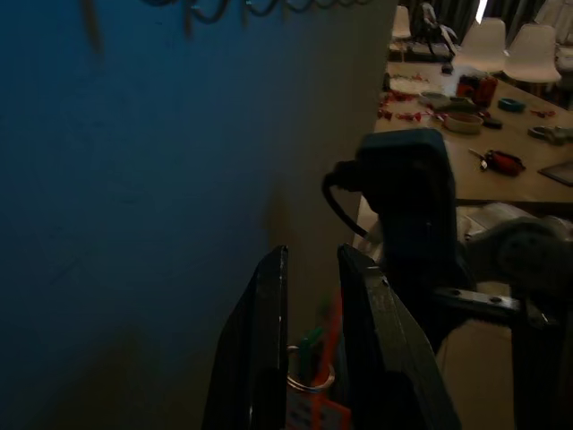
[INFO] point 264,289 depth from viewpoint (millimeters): 85
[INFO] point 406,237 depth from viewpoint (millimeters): 213
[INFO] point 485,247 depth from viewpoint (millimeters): 275
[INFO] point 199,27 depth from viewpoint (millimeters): 157
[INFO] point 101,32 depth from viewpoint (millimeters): 118
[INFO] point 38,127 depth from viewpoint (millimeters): 108
